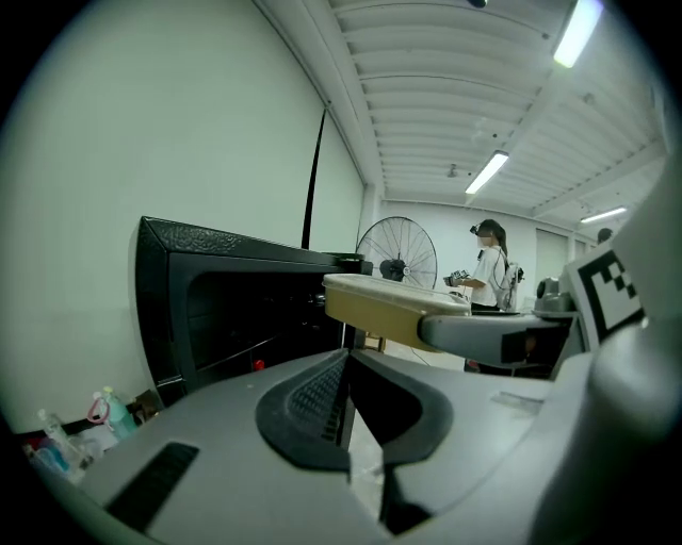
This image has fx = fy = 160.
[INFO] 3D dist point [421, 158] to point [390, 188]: 127cm
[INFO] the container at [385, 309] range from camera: 14cm
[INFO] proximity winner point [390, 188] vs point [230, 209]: point [230, 209]
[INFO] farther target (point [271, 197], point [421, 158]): point [421, 158]
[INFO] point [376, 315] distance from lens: 14cm
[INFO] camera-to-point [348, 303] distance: 16cm
